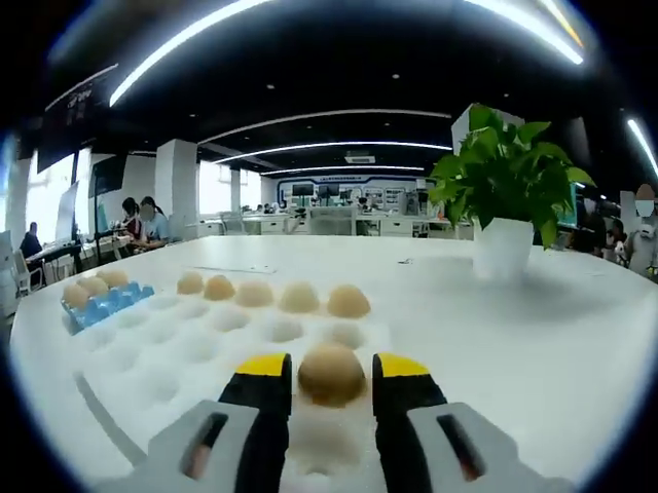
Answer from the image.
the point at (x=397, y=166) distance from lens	4.8 m.
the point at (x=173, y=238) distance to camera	2.0 m.
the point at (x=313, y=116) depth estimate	3.5 m.
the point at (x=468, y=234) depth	2.7 m.
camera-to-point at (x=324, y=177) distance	5.1 m.
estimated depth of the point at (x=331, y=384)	0.1 m.
